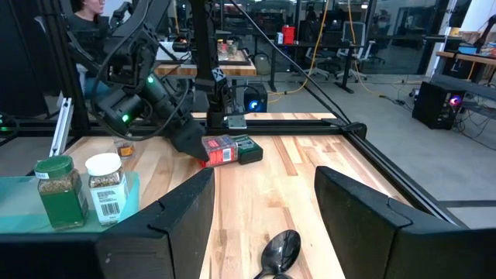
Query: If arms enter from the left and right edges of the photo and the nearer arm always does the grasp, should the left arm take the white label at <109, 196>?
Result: yes
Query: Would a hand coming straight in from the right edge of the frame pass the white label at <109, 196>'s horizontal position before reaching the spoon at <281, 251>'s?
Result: no
